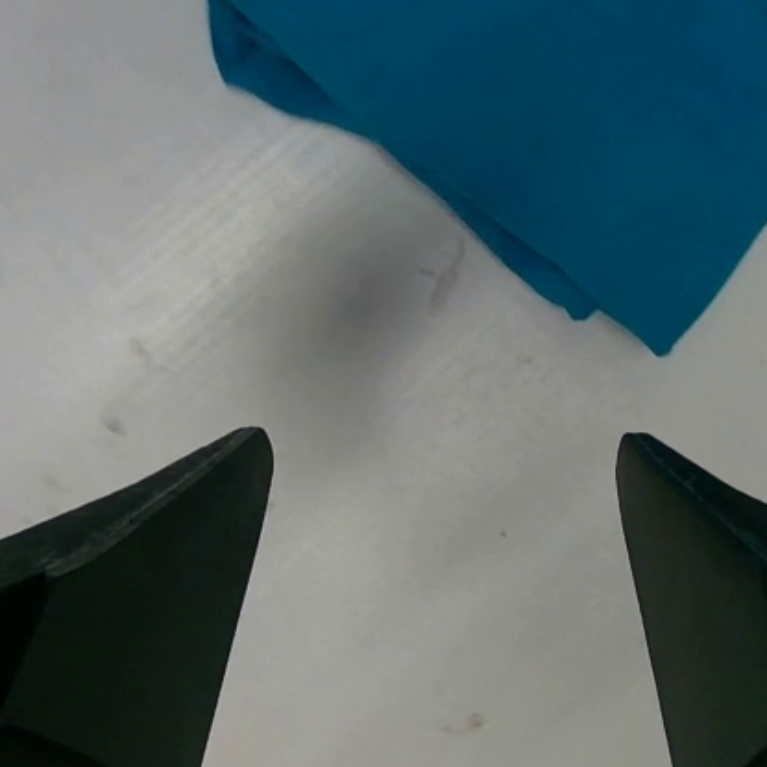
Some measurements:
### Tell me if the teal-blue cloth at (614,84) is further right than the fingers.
Yep.

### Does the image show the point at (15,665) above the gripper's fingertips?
Nope.

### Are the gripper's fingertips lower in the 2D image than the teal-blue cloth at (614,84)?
Yep.

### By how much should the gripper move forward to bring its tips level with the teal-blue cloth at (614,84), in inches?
Approx. 5.9 in.

